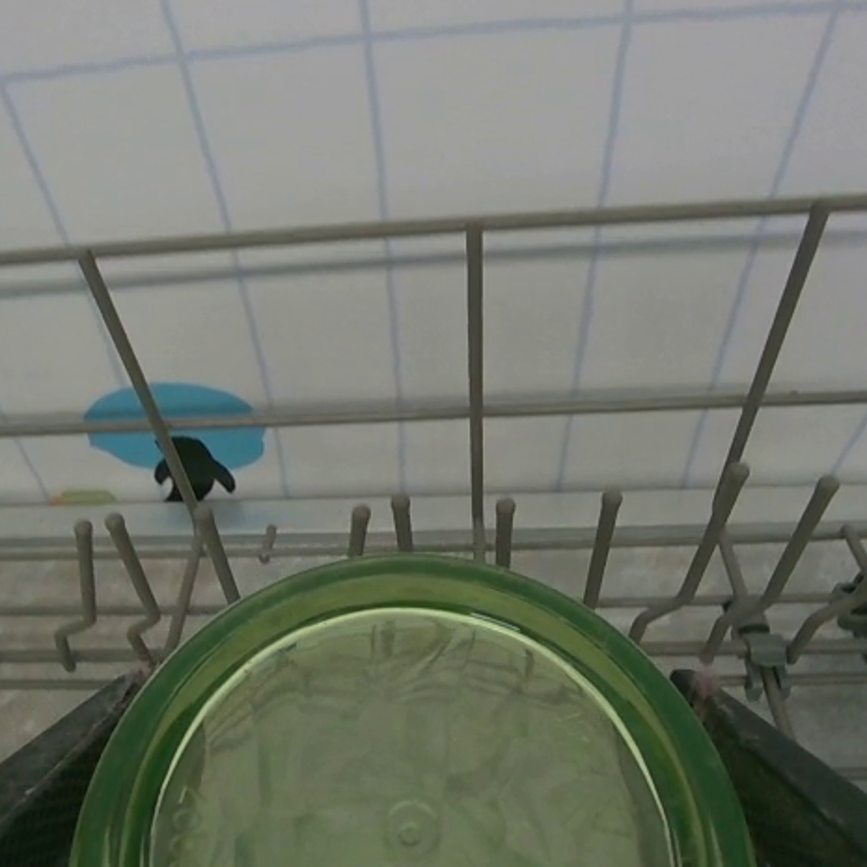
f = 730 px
How far is the lime green cup from the end of the gripper fingers, in inches? Answer in JSON.
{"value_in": 0.5}

